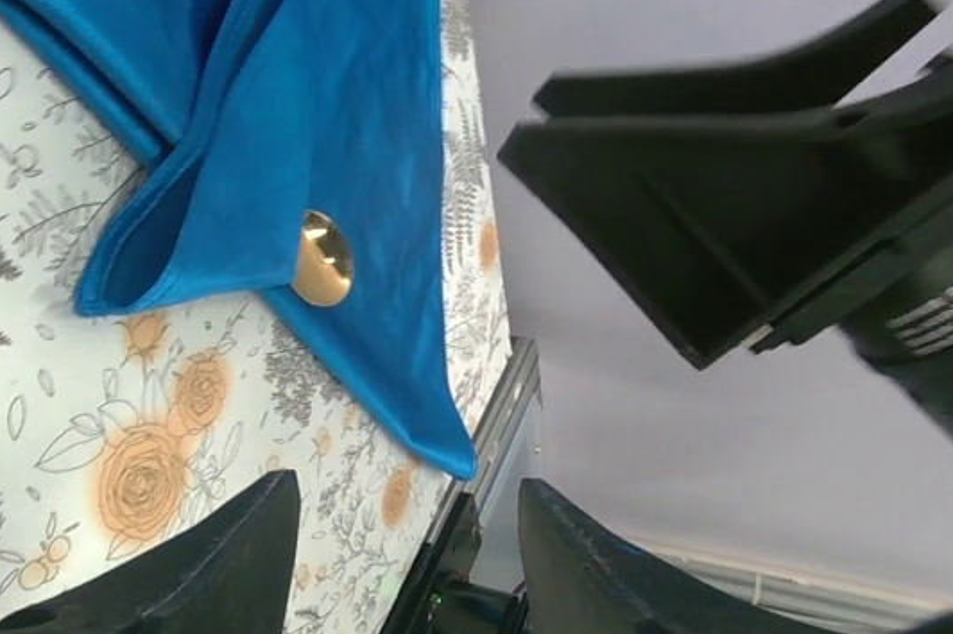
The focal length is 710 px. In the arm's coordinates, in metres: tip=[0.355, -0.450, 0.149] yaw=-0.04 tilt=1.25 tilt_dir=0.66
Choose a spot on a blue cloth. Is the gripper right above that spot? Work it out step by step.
Blue cloth: at (273, 92)
Spot straight below the gripper: (6, 428)
Offset right in the image ≈ 0.112 m
Offset up in the image ≈ 0.109 m
Image right, in the arm's axes = (cos(yaw), sin(yaw)) = (cos(-0.04), sin(-0.04)) = (0.999, -0.040)
Image up, in the arm's axes = (-sin(yaw), cos(yaw)) = (0.040, 0.999)
Move = offset right * image right + offset up * image up = 0.112 * (0.999, -0.040) + 0.109 * (0.040, 0.999) = (0.116, 0.104) m
Target = tip + move = (0.355, -0.450) + (0.116, 0.104) = (0.471, -0.346) m
Distance to move = sqrt(0.116^2 + 0.104^2) = 0.156 m
Lined up (within 0.02 m)? 0.156 >= 0.02, so no
